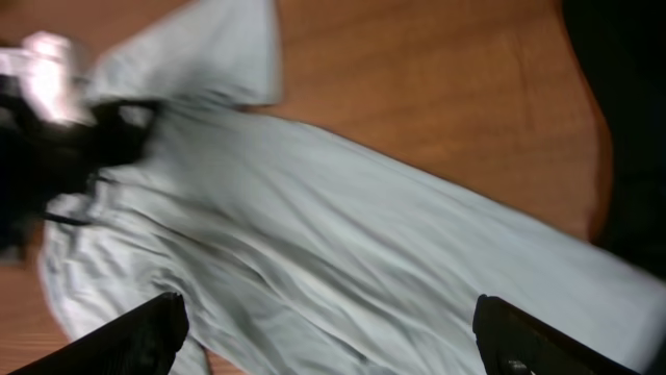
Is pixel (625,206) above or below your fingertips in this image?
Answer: above
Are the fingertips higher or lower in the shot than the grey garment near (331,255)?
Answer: lower
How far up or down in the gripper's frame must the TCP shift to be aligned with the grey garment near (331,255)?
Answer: down by 13.3cm
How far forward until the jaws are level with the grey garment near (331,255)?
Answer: 20.8cm
